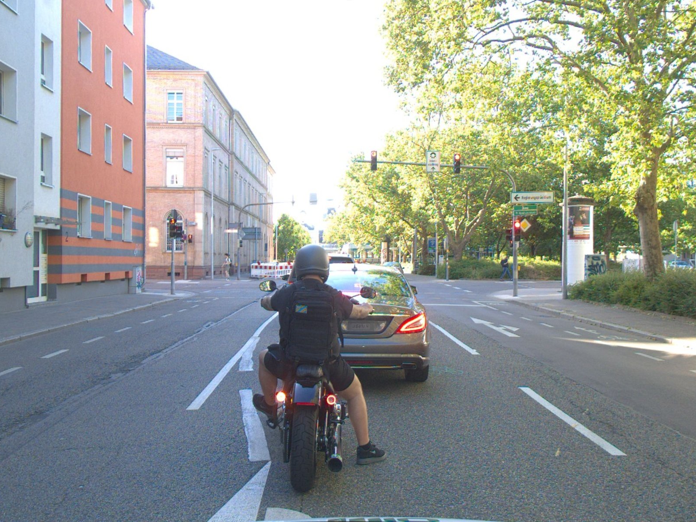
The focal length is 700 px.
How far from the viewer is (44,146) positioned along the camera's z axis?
69.3 ft

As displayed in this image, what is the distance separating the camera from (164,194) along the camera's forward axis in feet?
158

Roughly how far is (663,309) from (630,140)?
4950mm

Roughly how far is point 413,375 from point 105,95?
2083cm

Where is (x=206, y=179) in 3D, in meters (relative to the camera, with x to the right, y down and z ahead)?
(-10.17, -5.60, 50.49)

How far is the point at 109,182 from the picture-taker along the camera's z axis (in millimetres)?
26381

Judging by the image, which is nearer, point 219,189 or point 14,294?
point 14,294

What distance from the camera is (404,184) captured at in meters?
60.1

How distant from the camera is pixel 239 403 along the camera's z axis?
297 inches

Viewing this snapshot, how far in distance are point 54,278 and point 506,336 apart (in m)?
14.5

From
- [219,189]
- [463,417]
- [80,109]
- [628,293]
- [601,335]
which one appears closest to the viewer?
[463,417]

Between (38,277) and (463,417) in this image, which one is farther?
(38,277)

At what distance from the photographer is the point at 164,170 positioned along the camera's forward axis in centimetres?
4806

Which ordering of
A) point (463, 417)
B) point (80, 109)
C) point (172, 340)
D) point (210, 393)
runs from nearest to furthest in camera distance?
1. point (463, 417)
2. point (210, 393)
3. point (172, 340)
4. point (80, 109)

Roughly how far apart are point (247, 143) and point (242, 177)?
19.2ft

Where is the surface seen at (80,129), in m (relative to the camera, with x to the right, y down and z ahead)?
(-9.29, -4.34, 24.32)

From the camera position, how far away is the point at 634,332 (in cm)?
1622

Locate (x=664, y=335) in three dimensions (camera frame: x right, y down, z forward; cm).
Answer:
(664, 148, 1474)

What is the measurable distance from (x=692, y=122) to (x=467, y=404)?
17164 mm

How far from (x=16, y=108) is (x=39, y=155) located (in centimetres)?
181

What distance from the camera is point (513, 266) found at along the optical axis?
50.7 metres

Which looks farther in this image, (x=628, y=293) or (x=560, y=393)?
(x=628, y=293)

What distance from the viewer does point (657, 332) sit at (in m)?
15.2
